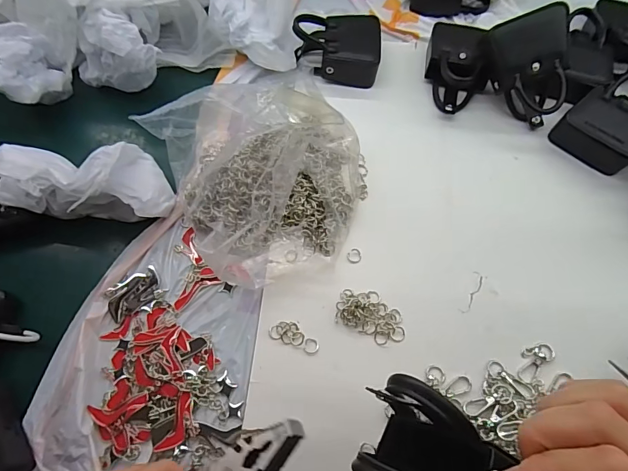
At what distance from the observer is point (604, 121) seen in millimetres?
384

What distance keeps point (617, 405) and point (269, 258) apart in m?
0.269

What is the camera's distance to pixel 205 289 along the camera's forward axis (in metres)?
0.358

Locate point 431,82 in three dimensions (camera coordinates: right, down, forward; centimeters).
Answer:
(13.4, -17.3, 45.2)

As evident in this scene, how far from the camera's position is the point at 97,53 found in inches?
16.08

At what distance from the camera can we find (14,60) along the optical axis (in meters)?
0.408

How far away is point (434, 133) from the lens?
43.0cm

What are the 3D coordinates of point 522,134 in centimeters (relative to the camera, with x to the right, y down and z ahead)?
(22.5, -10.9, 42.6)

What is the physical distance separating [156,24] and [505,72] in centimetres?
39.9

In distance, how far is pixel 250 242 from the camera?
0.368 metres

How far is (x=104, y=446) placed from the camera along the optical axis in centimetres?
30.4

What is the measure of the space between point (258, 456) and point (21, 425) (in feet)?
0.742

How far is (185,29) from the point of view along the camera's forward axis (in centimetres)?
47.6

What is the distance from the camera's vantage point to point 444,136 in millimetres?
427

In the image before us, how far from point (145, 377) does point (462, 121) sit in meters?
0.403

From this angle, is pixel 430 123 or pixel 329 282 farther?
pixel 430 123

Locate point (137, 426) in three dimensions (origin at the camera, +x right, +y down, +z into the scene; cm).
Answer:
(-14.0, 15.2, 30.5)

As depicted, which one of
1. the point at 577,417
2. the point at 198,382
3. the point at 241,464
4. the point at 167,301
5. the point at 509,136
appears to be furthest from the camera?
the point at 509,136

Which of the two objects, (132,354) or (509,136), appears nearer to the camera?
(132,354)

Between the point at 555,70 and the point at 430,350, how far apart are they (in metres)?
0.301

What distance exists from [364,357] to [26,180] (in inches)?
12.74

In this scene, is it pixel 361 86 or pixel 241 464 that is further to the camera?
pixel 361 86

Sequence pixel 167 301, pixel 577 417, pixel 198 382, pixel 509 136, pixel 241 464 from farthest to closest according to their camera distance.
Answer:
pixel 509 136 > pixel 167 301 > pixel 198 382 > pixel 241 464 > pixel 577 417
